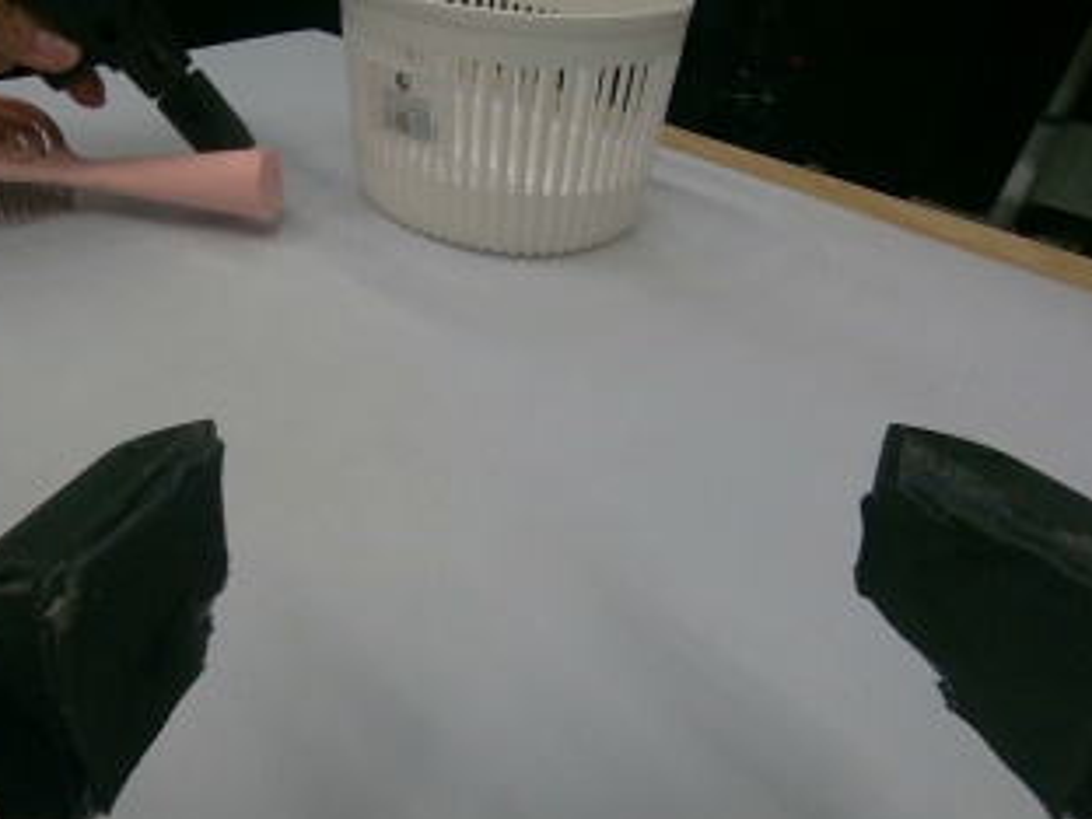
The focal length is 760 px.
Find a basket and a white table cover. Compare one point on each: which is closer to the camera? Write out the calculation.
Basket: pixel (512, 120), depth ≈ 30.2 cm
White table cover: pixel (600, 435), depth ≈ 24.9 cm
Compare the depths: 24.9 < 30.2
Closer to the camera: white table cover
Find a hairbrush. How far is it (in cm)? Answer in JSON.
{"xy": [19, 166], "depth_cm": 34.1}
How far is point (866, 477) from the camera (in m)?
0.239
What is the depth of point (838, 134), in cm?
172.5
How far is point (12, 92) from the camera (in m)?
0.491
